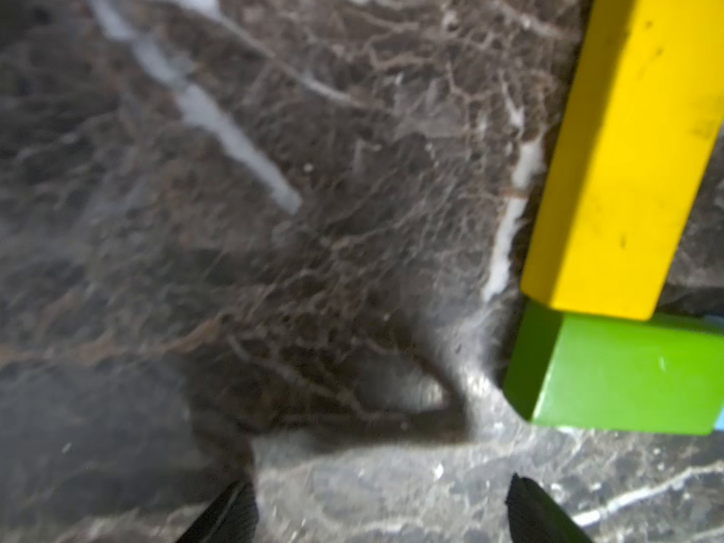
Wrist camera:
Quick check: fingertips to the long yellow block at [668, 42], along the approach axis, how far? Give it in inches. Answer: The approach-axis offset between the TCP and the long yellow block at [668, 42] is 0.8 in.
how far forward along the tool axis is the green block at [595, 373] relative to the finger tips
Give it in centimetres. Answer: To be level with the green block at [595, 373], the gripper must still advance 0.8 cm.
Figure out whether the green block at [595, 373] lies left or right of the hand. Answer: The lateral correction needed for the green block at [595, 373] is to the right.
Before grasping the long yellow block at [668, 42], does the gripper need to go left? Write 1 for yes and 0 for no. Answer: 0
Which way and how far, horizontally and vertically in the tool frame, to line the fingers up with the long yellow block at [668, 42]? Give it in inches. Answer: To center the long yellow block at [668, 42] on the tool axis, the gripper moves 2.3 in right and 3.9 in up.
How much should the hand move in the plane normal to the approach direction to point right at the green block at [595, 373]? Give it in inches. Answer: The sideways and vertical offset from the gripper's axis to the green block at [595, 373] is 2.2 in right and 1.3 in up.
